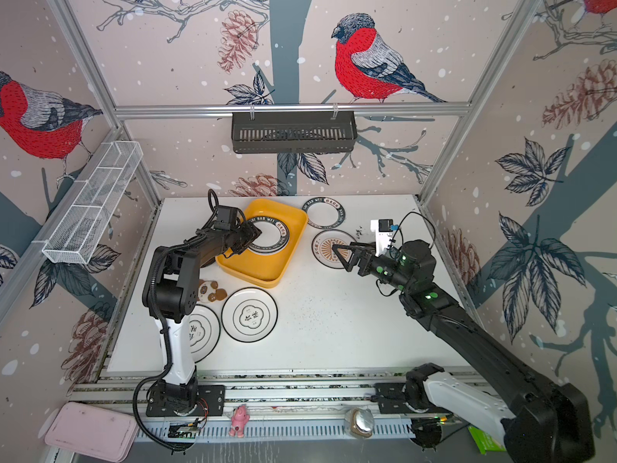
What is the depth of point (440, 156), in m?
1.09
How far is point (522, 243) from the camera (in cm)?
75.2
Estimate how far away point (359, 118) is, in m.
1.00
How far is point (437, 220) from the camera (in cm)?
117.3
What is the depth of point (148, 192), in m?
1.20
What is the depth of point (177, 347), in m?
0.59
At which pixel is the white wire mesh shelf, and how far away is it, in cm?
(123, 157), 93.9 cm
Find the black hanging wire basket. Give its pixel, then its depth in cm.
(334, 131), 95.4 cm
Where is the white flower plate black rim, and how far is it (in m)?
(249, 314), 0.894 m
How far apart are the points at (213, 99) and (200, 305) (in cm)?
68.1
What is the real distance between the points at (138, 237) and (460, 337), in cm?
111.8
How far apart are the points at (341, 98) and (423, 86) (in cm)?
26.3
